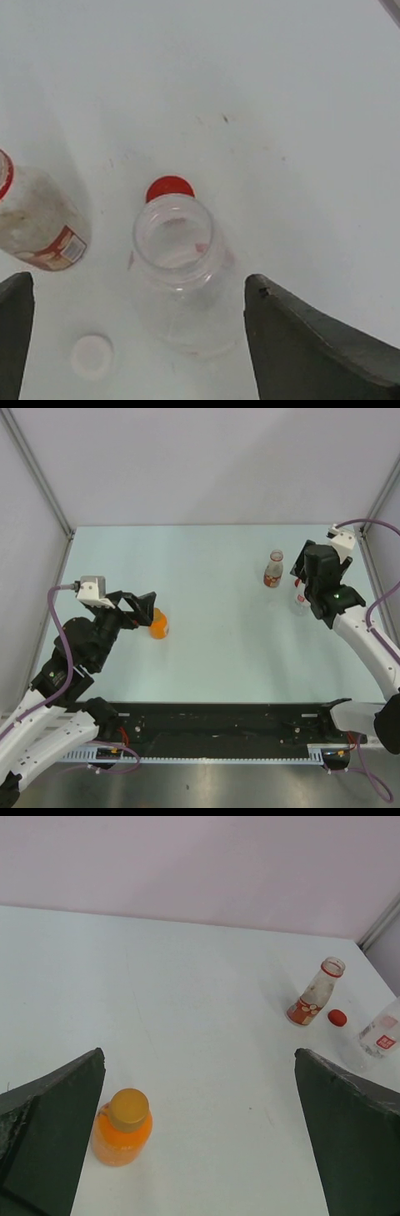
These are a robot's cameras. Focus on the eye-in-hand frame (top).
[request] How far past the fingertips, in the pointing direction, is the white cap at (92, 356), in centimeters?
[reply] 7.8
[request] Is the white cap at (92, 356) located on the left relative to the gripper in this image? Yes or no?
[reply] yes
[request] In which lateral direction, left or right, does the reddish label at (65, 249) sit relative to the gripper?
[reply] left
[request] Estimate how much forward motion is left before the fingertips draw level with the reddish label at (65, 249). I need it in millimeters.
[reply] 136
